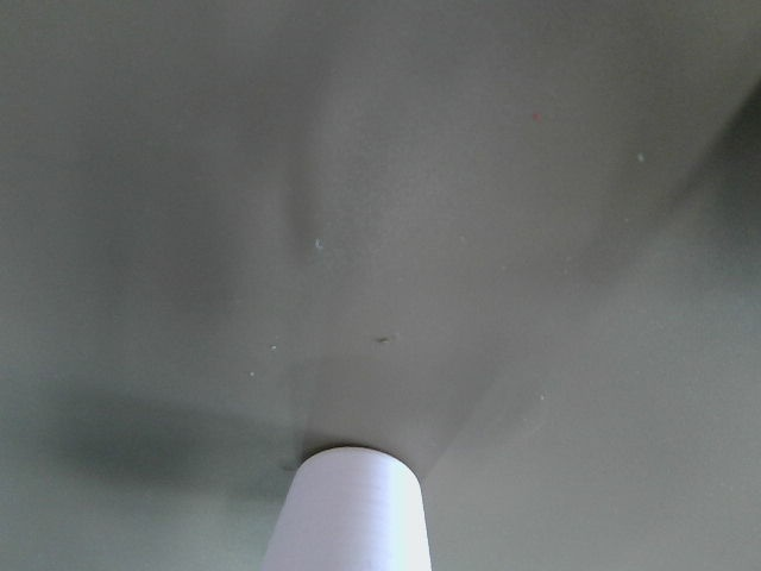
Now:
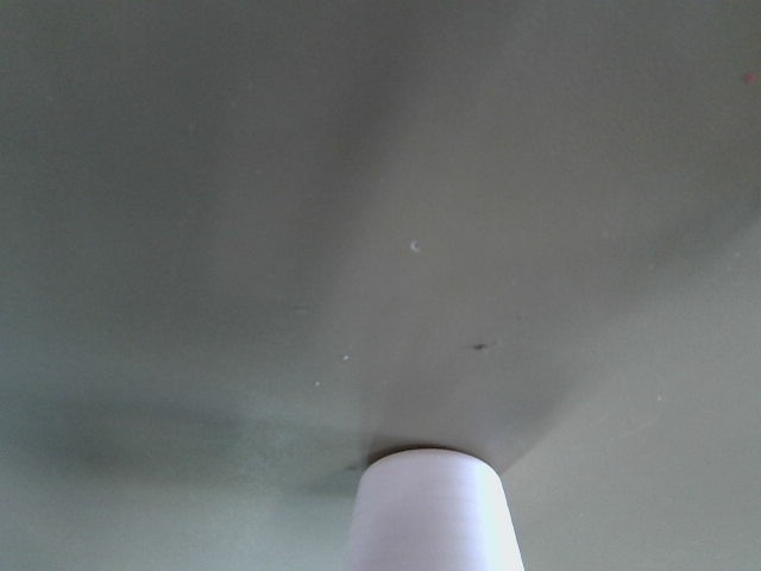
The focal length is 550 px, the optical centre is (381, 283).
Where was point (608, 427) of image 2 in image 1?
[506, 428]
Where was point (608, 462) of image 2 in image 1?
[514, 467]
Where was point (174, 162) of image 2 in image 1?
[134, 170]
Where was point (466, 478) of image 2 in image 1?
[382, 476]
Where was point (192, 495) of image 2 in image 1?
[146, 496]
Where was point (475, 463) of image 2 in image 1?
[392, 462]
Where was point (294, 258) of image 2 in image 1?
[225, 253]
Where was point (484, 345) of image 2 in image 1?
[386, 338]
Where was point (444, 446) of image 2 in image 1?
[366, 445]
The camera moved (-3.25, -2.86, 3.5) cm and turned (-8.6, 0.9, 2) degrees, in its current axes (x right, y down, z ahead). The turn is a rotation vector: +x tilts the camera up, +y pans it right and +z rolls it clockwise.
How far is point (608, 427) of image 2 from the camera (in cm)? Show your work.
Match in image 1: (506, 428)
Lens distortion: small
With the camera's turn undone = (506, 428) rotated by (8.6, -0.9, -2) degrees = (497, 338)
Parallax in x = 497 - 608 = -111 px
Pixels from centre = 497 - 381 = 116 px
Depth = (focal length × move right - pixels from centre × move ahead) / parallax = (550 × (-3.25) - 116 × 3.5) / (-111) = (-1787.5 - 406) / (-111) = -2193.5 / (-111) = 19.8 cm
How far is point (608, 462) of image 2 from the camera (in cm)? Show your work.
Match in image 1: (514, 467)
Lens distortion: small
With the camera's turn undone = (514, 467) rotated by (8.6, -0.9, -2) degrees = (505, 374)
Parallax in x = 505 - 608 = -103 px
Pixels from centre = 505 - 381 = 124 px
Depth = (focal length × move right - pixels from centre × move ahead) / parallax = (550 × (-3.25) - 124 × 3.5) / (-103) = (-1787.5 - 434) / (-103) = -2221.5 / (-103) = 21.6 cm
